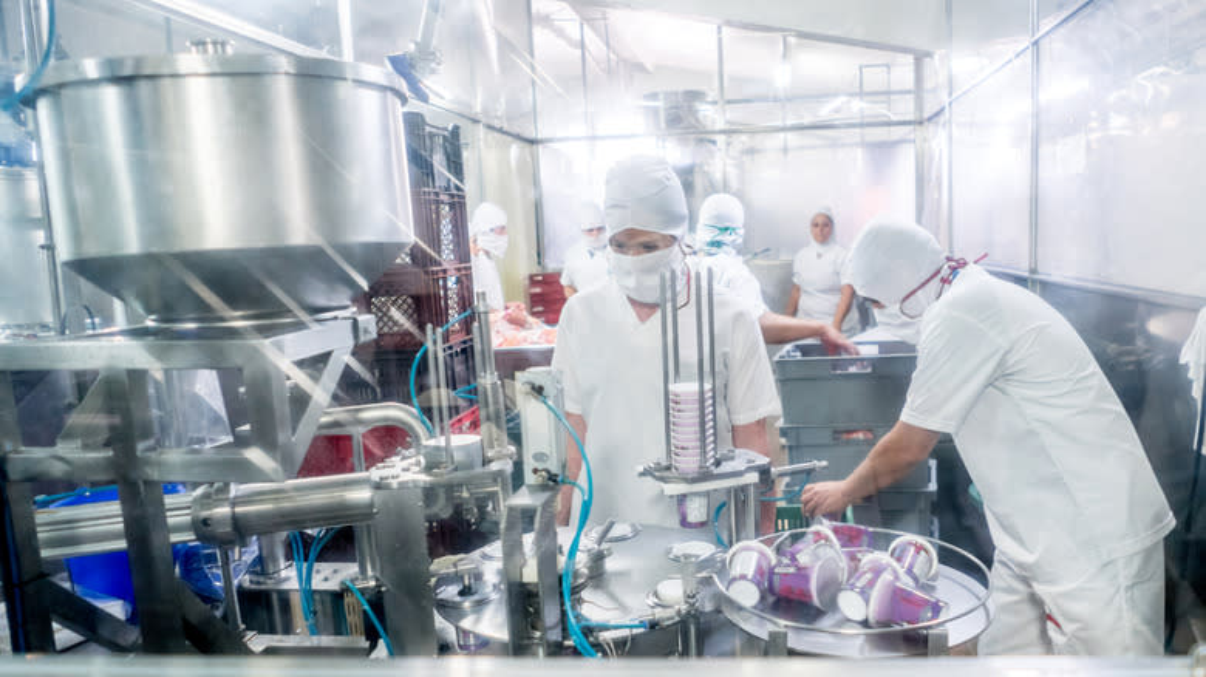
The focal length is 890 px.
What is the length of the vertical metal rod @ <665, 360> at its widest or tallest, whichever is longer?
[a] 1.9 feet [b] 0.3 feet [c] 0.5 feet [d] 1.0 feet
d
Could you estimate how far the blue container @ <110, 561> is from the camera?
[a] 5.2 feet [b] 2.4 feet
a
